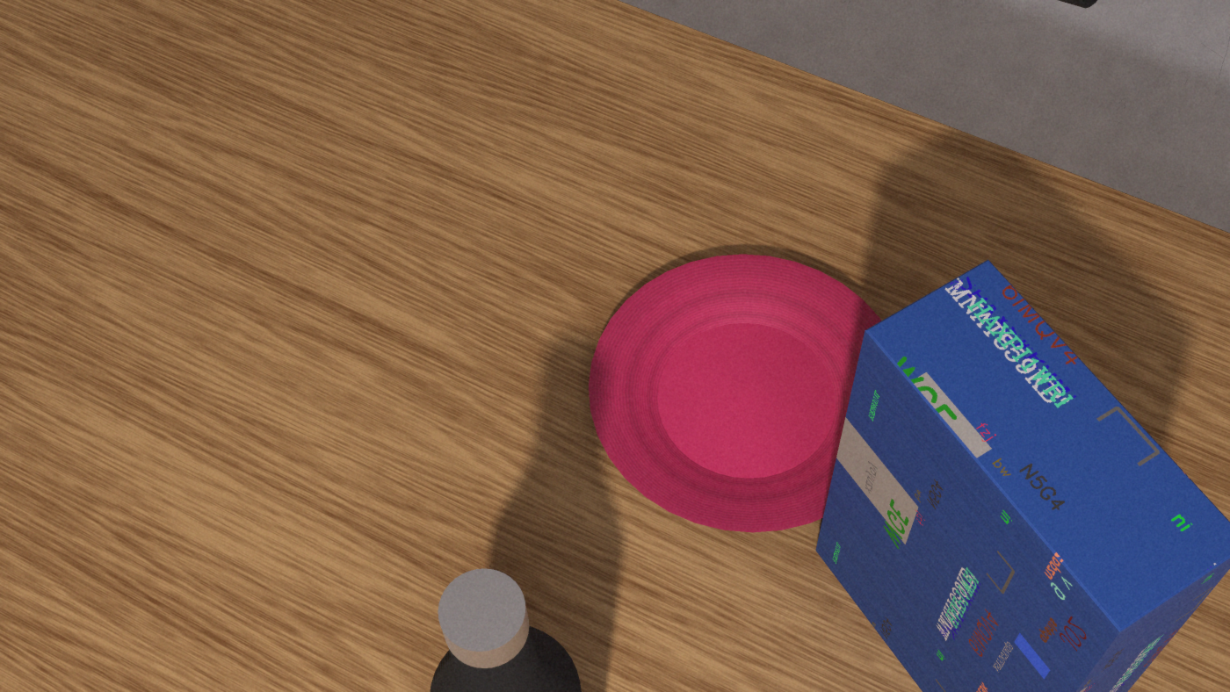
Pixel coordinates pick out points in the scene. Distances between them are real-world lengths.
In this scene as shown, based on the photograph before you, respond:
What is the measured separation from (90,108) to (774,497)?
48.9cm

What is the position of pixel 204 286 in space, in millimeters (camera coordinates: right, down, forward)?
(-234, -34, 870)

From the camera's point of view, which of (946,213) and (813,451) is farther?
(946,213)

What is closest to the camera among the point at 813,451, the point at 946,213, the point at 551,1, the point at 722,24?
the point at 813,451

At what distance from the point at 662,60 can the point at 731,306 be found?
0.626 feet

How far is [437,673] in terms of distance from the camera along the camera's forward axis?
1.956 ft

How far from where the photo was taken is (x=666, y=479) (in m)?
0.786

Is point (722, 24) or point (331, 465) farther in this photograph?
point (722, 24)

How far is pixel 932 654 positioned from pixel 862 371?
164 millimetres

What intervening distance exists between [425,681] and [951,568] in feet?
0.883

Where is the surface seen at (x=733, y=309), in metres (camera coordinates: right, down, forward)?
(0.065, -0.020, 0.845)

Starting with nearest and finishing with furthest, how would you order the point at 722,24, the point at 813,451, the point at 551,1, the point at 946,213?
the point at 813,451, the point at 946,213, the point at 551,1, the point at 722,24

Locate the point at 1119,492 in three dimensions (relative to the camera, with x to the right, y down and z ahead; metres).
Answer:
(0.183, 0.053, 0.554)

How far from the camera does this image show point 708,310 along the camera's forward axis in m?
0.844

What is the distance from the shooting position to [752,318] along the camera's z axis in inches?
33.23

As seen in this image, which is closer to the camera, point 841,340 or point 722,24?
point 841,340

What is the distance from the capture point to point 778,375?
0.826m

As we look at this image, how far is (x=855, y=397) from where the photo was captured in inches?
24.94

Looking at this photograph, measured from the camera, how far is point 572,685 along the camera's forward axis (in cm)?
59.4

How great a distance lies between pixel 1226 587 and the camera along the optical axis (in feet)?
2.501

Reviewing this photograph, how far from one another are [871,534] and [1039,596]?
0.132 m

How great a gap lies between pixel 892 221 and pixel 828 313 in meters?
0.083

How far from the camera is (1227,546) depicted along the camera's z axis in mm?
542
